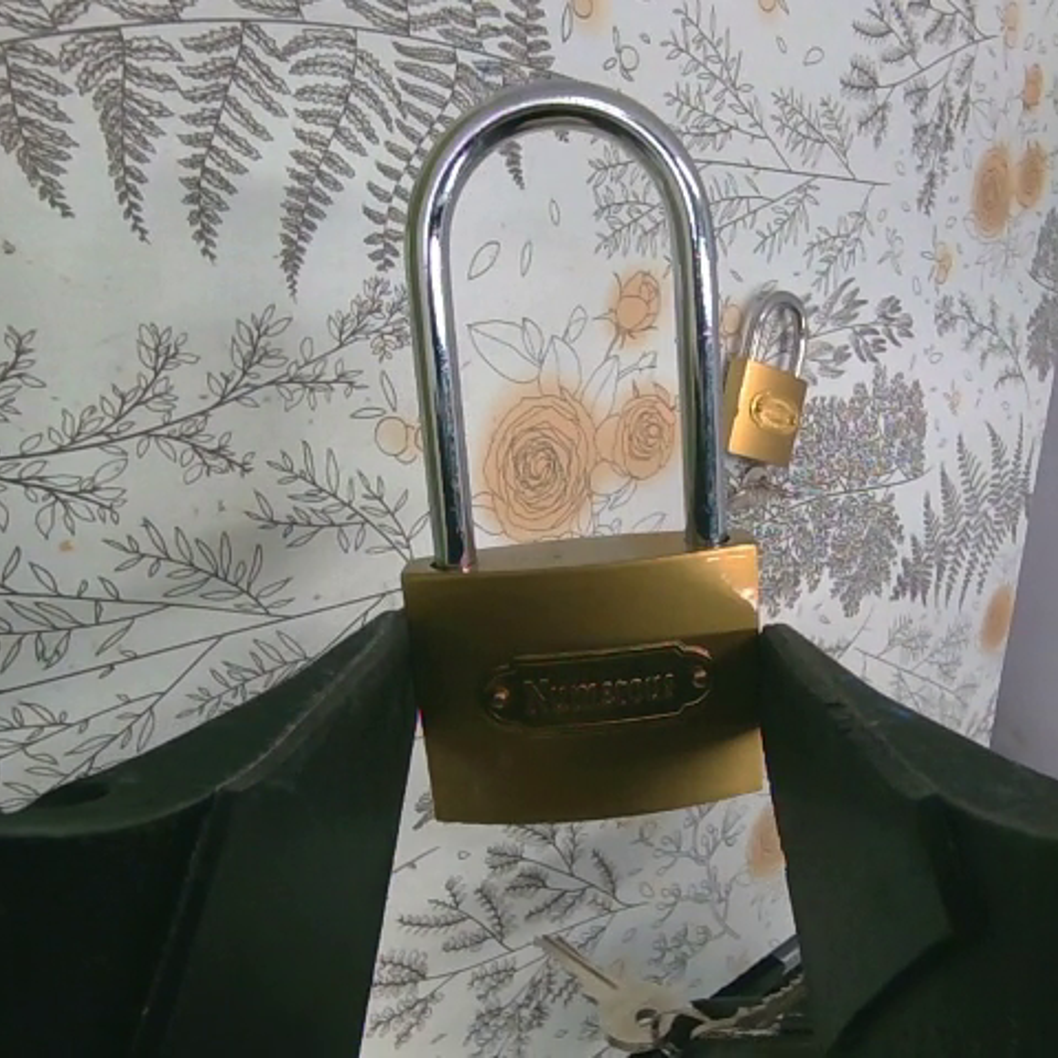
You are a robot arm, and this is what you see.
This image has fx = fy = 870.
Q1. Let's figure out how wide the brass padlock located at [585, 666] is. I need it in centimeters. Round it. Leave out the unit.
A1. 5

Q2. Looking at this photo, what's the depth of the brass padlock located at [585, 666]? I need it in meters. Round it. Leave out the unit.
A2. 0.14

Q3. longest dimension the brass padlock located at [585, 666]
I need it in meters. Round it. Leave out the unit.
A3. 0.11

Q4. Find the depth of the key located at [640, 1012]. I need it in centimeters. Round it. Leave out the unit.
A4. 20

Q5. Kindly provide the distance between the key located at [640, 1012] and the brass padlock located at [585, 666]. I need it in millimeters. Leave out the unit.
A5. 108

